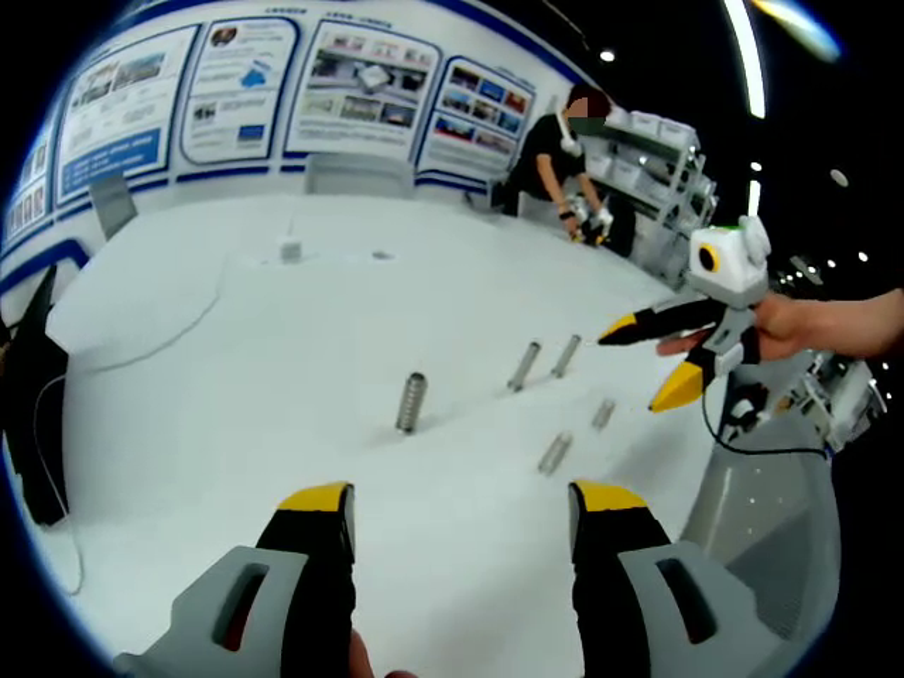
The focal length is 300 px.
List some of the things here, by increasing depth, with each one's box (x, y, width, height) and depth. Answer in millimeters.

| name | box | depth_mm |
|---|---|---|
| metal spring | [396, 373, 32, 61] | 205 |
| metal spring | [538, 432, 35, 44] | 236 |
| metal spring | [507, 342, 34, 51] | 307 |
| metal spring | [592, 398, 24, 33] | 310 |
| small white box | [631, 112, 30, 25] | 1603 |
| small white box | [606, 106, 24, 21] | 1763 |
| blue white poster | [418, 58, 116, 123] | 1929 |
| small white box | [612, 158, 29, 31] | 1963 |
| small white box | [586, 155, 27, 26] | 2101 |

